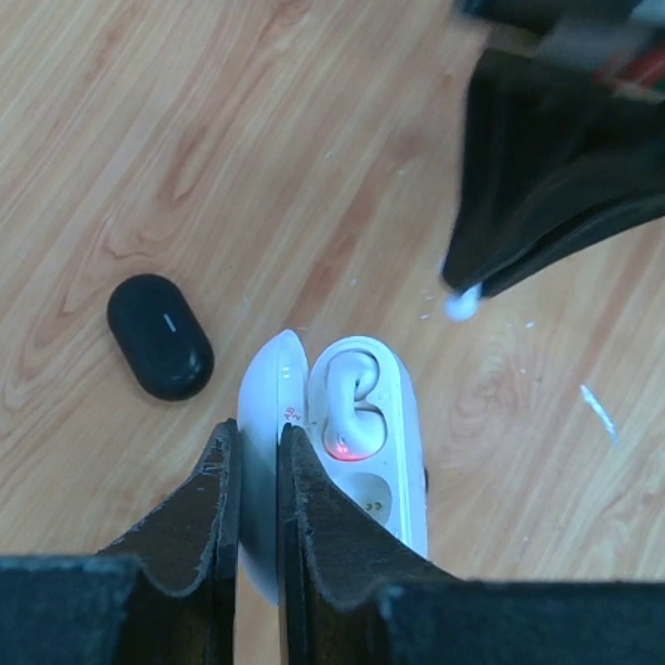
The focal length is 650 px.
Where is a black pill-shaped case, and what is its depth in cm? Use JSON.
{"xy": [153, 326], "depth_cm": 30.9}
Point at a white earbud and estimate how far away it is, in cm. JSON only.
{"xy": [356, 423], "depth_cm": 15.0}
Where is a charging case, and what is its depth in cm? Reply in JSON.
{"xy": [286, 390], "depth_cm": 14.6}
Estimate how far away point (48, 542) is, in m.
0.310
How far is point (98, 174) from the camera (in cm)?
35.3
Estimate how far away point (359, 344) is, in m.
0.159
